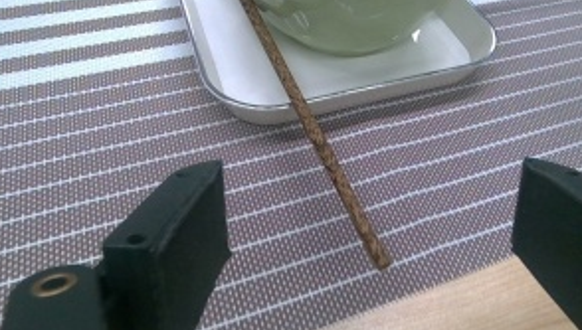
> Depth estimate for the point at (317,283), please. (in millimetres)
156
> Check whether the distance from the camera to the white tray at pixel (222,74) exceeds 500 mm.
No.
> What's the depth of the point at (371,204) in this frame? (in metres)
0.175
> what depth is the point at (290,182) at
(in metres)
0.181
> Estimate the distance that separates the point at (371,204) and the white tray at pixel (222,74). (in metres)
0.099
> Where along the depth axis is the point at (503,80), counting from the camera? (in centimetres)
22.0
